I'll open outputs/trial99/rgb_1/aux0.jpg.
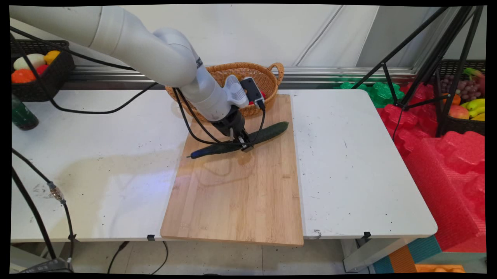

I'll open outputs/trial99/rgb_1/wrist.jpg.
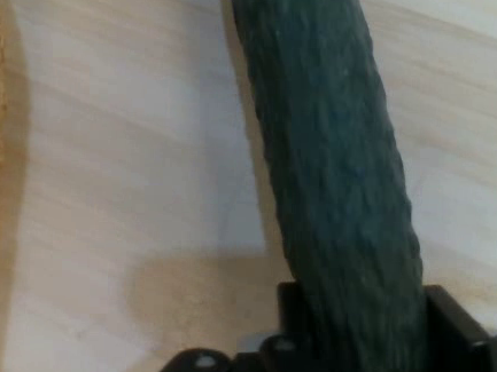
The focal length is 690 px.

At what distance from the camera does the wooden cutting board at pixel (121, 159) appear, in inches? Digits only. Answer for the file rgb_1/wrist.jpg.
10
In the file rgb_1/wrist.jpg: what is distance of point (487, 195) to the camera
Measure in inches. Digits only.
9
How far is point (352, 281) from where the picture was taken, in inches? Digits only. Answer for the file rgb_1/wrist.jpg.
6
